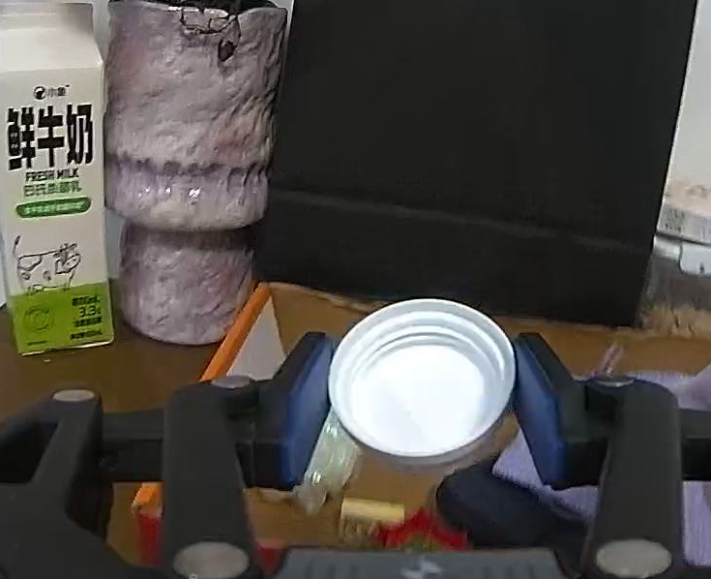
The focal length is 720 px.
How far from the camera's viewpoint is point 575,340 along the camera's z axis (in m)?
0.452

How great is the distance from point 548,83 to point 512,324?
0.155 meters

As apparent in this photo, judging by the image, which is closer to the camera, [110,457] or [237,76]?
[110,457]

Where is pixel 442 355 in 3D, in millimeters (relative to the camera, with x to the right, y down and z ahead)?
(17, 13, 142)

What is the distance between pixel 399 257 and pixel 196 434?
385mm

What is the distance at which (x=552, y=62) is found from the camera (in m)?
0.410

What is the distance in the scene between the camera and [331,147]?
1.487 ft

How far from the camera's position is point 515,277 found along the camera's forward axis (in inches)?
18.31

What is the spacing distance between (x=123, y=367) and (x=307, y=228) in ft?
0.525

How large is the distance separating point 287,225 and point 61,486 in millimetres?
401

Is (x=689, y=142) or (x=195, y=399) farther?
(x=689, y=142)

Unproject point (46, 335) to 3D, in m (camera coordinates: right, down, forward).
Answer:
(-0.216, 0.038, 0.475)

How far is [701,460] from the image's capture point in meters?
0.099

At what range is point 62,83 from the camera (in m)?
0.413

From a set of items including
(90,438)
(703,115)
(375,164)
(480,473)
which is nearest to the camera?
(90,438)

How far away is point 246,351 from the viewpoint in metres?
0.408

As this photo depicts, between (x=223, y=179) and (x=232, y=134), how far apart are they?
0.100 feet

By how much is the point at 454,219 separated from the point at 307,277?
10.6 centimetres

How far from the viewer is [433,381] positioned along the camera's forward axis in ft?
0.460

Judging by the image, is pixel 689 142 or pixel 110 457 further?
pixel 689 142

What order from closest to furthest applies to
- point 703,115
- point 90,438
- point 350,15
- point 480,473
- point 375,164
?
point 90,438 → point 480,473 → point 350,15 → point 375,164 → point 703,115

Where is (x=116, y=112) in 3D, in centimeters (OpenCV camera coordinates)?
(-15.9, -11.1, 44.7)

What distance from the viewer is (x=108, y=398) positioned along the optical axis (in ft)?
1.462
